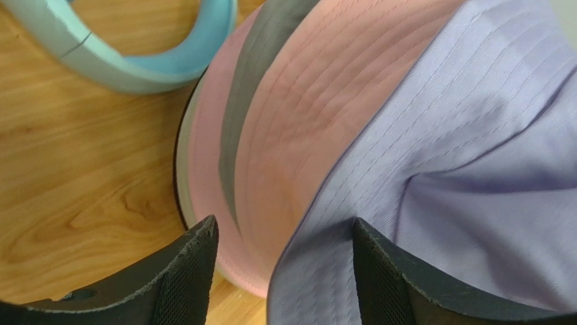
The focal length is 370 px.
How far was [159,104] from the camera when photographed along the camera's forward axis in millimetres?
311

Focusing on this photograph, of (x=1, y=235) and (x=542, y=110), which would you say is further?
(x=1, y=235)

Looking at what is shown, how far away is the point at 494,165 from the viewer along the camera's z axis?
145 millimetres

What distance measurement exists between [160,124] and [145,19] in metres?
0.094

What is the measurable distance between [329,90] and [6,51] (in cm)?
22.5

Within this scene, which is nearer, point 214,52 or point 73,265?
point 73,265

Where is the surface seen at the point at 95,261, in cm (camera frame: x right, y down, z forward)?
(-13.3, 6.8, 25.0)

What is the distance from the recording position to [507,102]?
14.1 centimetres

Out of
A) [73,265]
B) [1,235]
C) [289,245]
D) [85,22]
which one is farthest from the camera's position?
[85,22]

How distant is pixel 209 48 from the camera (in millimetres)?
311

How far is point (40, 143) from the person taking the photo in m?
0.244

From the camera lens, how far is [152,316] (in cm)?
7.5

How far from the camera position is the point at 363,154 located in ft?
0.434

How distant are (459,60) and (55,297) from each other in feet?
0.855

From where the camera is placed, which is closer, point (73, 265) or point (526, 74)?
point (526, 74)

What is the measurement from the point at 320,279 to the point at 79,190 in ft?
0.632

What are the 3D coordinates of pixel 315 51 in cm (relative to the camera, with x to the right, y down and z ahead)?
(1.1, -4.5, 15.4)

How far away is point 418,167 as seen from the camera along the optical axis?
145 millimetres

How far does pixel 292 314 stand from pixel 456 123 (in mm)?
99

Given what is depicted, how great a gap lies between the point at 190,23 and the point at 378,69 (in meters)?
0.261

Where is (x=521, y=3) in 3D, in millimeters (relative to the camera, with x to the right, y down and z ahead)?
(91, -62, 148)

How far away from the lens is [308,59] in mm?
154

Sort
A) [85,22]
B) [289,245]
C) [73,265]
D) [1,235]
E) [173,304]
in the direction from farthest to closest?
[85,22]
[73,265]
[1,235]
[289,245]
[173,304]
